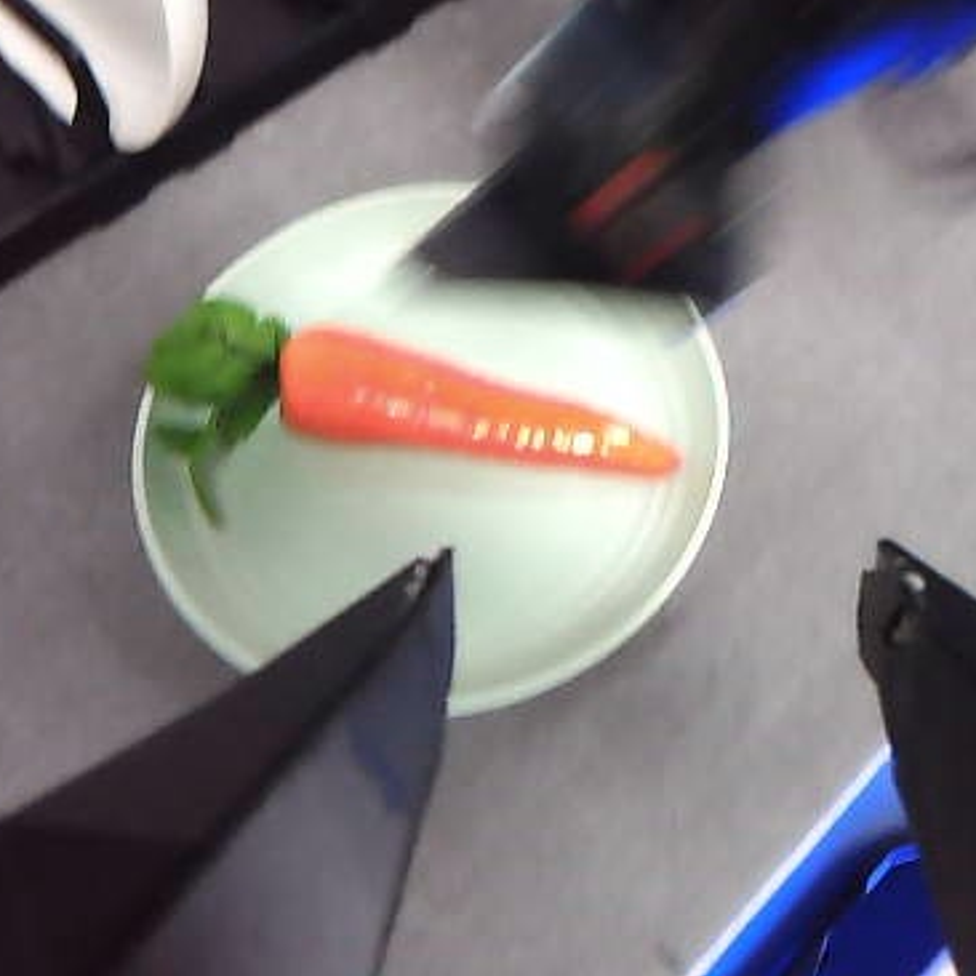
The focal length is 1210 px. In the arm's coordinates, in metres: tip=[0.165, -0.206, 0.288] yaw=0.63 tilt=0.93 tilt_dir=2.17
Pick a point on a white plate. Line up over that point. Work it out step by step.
White plate: at (569, 558)
Spot straight below the gripper: (628, 959)
Offset right in the picture ≈ -0.022 m
Offset up in the picture ≈ 0.121 m
Picture right, in the arm's axes = (cos(yaw), sin(yaw)) = (cos(0.63), sin(0.63)) = (0.808, 0.589)
Picture up, in the arm's axes = (-sin(yaw), cos(yaw)) = (-0.589, 0.808)
Move = offset right · picture right + offset up · picture up = -0.022 · (0.808, 0.589) + 0.121 · (-0.589, 0.808) = (-0.089, 0.085) m
Target = tip + move = (0.165, -0.206) + (-0.089, 0.085) = (0.076, -0.121) m
Length of the move = √((-0.089)² + 0.085²) = 0.123 m
Lined up before the move (within 0.02 m)? 0.123 ≥ 0.02, so no
